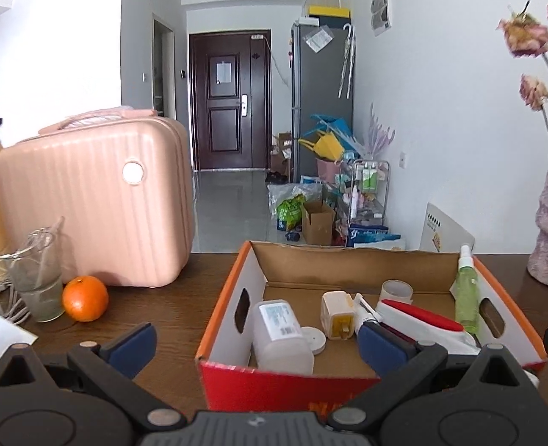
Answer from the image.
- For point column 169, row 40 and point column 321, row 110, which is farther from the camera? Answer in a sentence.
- From the camera's viewpoint, the farther of point column 169, row 40 and point column 321, row 110 is point column 169, row 40.
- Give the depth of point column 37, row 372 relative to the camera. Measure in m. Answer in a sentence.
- The camera sees point column 37, row 372 at a depth of 0.06 meters.
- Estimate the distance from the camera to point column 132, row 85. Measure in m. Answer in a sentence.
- Point column 132, row 85 lies at roughly 2.44 meters from the camera.
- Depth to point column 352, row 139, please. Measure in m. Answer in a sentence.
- The photo places point column 352, row 139 at a depth of 2.26 meters.
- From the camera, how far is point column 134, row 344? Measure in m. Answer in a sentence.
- Along the camera's viewing axis, point column 134, row 344 is 0.11 meters out.
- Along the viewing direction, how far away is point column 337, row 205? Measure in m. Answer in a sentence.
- The photo places point column 337, row 205 at a depth of 2.27 meters.
